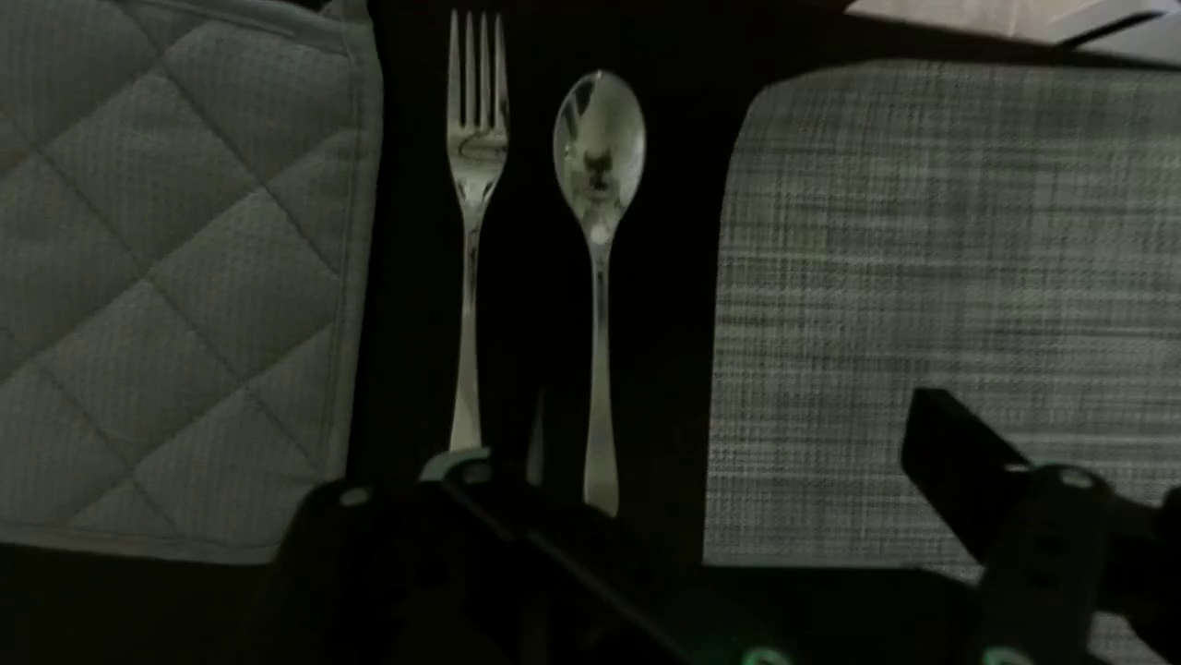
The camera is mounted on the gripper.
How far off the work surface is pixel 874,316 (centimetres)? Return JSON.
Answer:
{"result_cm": 0.0}
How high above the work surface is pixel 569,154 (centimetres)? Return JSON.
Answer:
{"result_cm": 1.6}
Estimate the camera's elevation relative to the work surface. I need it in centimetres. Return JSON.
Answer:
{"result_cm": 25.9}
